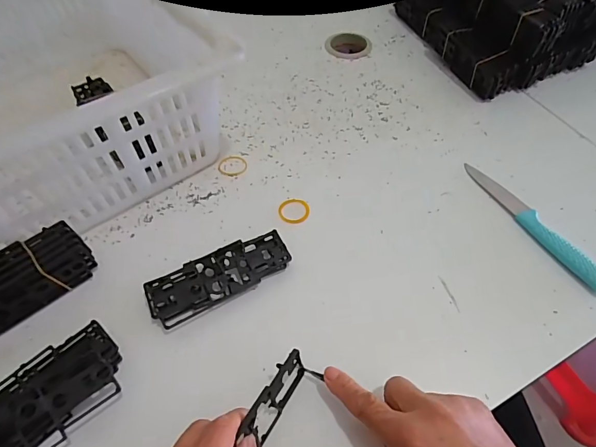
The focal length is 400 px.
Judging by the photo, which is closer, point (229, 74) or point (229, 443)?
point (229, 443)

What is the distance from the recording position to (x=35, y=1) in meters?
0.56

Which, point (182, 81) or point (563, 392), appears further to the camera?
point (563, 392)

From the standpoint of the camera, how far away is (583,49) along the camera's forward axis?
0.51 m

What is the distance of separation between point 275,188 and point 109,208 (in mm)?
165

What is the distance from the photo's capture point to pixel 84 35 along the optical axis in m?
0.59

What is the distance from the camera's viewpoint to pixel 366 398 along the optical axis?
0.870 ft

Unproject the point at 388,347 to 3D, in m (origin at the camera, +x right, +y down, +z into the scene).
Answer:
(0.078, 0.106, 0.332)

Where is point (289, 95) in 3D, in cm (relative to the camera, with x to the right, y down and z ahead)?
(-1.1, -17.1, 53.3)

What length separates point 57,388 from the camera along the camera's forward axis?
0.30 metres

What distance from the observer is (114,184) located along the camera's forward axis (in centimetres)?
39.5

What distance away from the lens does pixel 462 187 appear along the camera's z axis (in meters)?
0.42

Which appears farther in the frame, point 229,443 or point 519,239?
point 519,239

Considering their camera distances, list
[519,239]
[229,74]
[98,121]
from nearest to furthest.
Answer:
[98,121], [519,239], [229,74]

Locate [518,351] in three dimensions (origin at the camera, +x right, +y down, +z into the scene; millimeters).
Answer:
(184, 107, 315)

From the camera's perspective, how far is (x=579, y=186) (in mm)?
417

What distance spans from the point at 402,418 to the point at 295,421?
3.61 inches

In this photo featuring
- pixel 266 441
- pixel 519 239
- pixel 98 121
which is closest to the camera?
pixel 266 441

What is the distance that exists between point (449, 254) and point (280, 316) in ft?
0.57

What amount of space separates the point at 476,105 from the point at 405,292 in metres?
0.30

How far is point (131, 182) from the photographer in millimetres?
406

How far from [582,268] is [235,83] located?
47.3 centimetres

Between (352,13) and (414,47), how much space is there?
0.454 feet
